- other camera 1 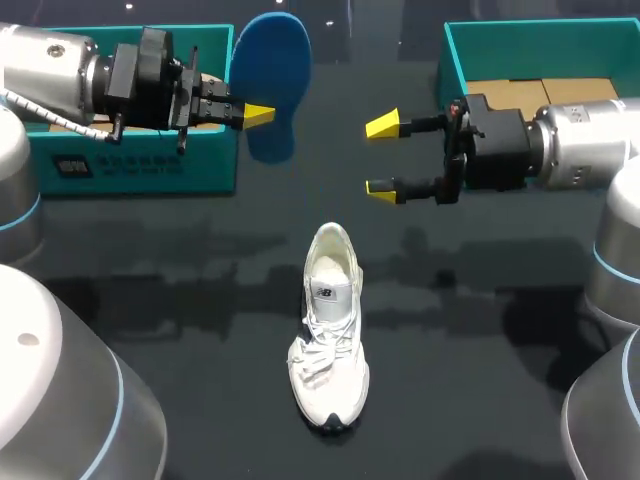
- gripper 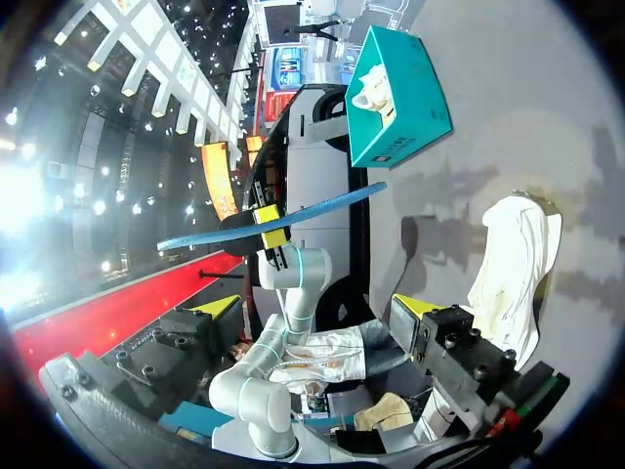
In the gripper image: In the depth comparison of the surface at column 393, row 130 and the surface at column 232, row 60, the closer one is the surface at column 393, row 130.
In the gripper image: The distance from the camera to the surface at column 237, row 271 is 7.04 metres.
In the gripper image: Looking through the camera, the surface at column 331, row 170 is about 2.61 metres away.
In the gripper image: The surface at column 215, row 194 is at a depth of 6.11 metres.
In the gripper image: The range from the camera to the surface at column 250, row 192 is 2.56 metres.
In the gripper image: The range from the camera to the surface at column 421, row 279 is 0.50 metres.
